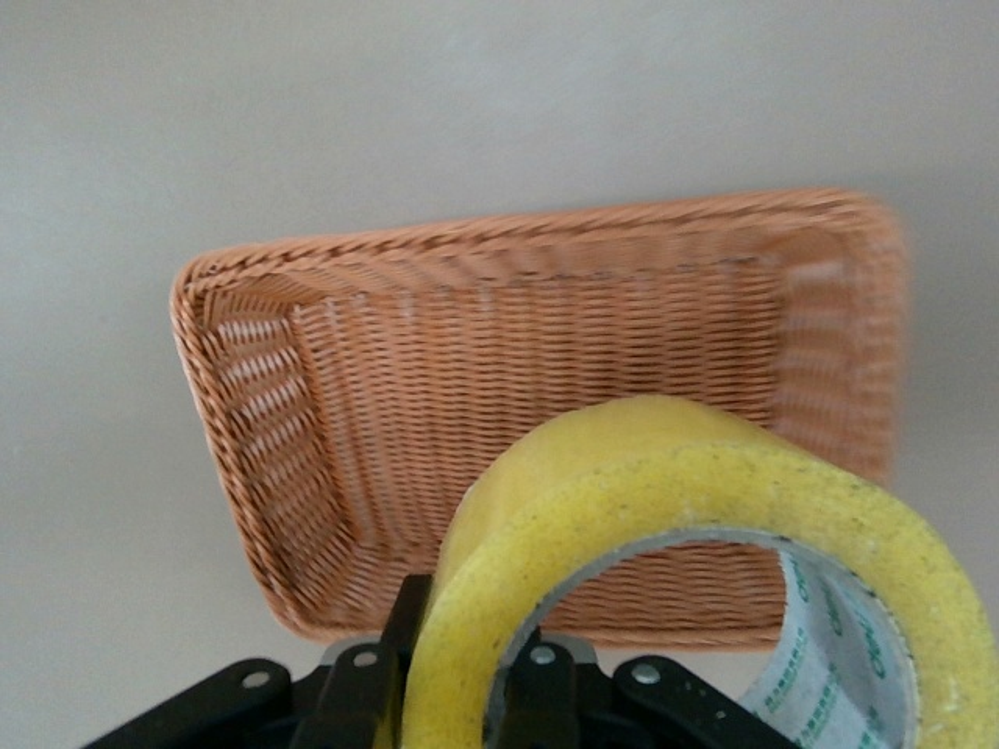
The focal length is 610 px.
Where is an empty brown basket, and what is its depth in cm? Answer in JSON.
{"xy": [467, 359], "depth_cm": 35.2}
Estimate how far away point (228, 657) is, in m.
0.473
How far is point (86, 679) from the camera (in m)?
0.505
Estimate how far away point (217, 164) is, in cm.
33.4
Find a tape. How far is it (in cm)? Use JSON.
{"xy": [704, 470], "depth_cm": 10.5}
